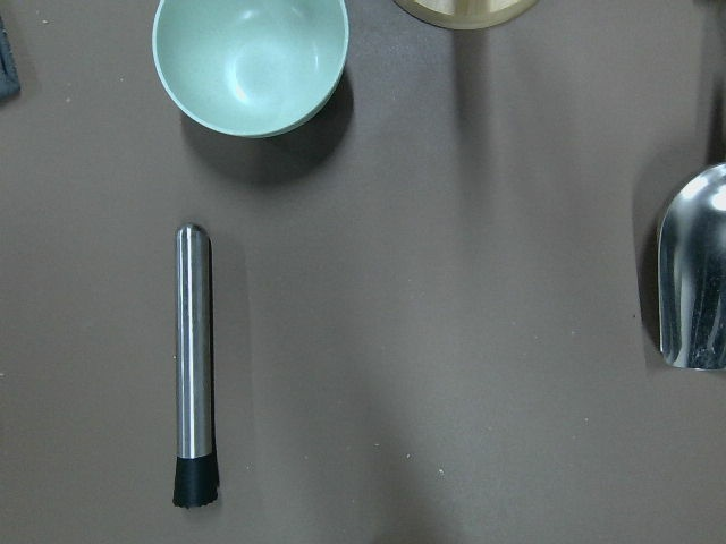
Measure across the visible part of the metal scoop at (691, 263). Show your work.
Actual size ≈ 13.2 cm
Edge pixels: (691, 179), (691, 367)
Size in pixels = 367 - 179 = 188 px
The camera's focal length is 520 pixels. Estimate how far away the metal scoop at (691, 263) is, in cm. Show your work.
Distance from the camera = focal length × actual size / size in pixels = 520 × 13.2 / 188 = 36.5 cm
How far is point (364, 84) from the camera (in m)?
0.40
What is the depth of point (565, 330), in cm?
38.7
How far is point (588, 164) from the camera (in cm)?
38.8
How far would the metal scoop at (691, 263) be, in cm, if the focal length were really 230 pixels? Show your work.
Distance from the camera = focal length × actual size / size in pixels = 230 × 13.2 / 188 = 16.1 cm
